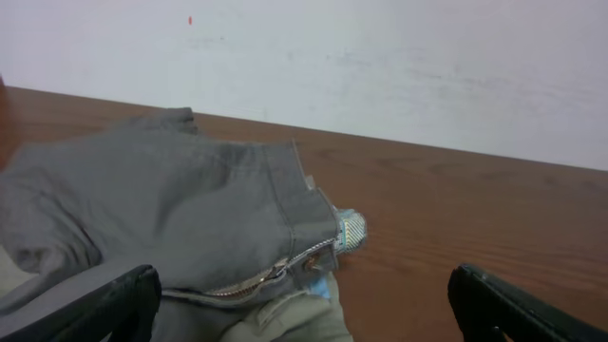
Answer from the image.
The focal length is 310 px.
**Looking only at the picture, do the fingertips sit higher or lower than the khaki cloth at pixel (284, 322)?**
The fingertips are higher in the picture.

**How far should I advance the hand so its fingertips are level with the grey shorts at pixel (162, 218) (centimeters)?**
Roughly 15.8 cm ahead of the tips.

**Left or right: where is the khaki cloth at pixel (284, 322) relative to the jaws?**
Left.

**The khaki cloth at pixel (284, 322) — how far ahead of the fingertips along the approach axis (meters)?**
0.076 m forward.

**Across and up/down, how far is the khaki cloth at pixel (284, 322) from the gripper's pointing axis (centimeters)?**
You'd move 1.4 cm left and 11.8 cm down.

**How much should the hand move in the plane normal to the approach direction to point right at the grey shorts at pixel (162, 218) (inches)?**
It's 5.0 in left and 3.4 in down.

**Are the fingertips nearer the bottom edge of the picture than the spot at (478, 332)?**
No.

